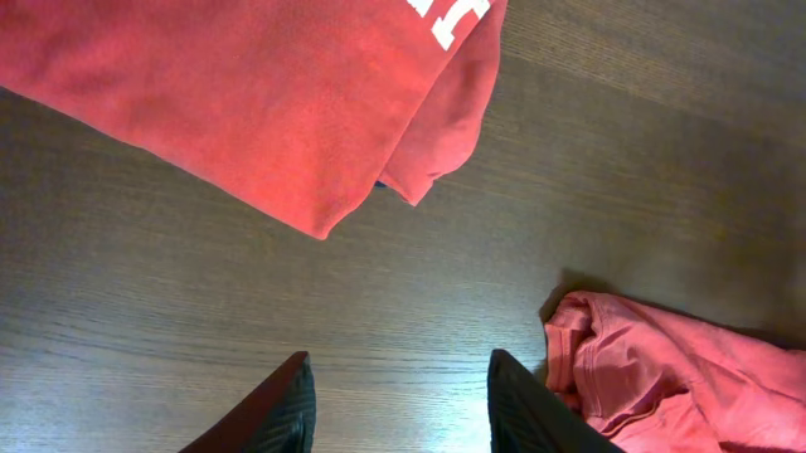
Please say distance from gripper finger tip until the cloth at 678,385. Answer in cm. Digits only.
40.0

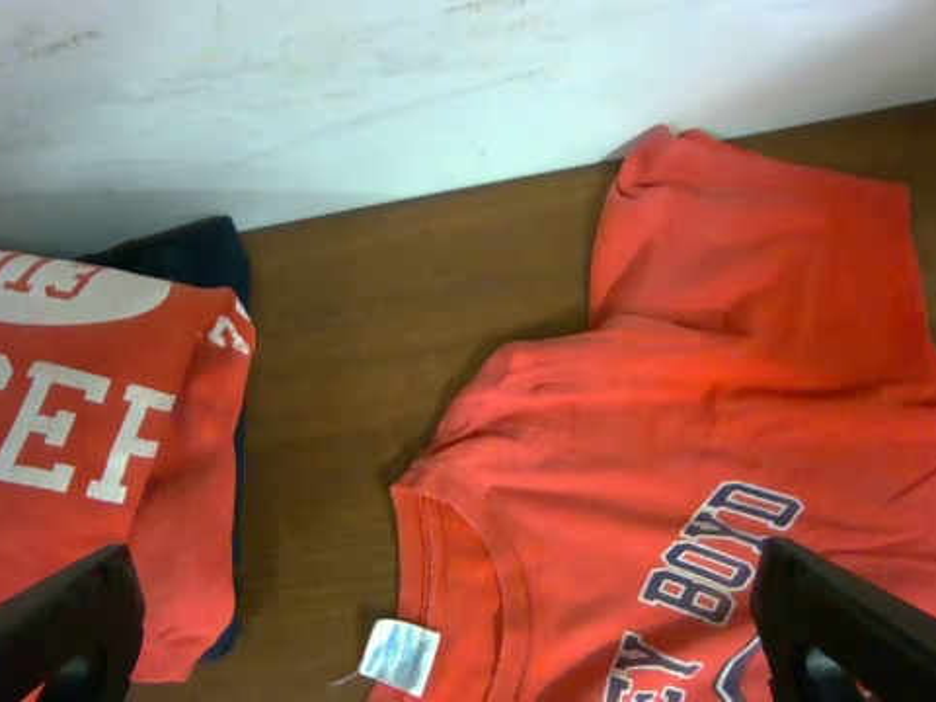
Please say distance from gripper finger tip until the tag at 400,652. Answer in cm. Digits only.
27.8

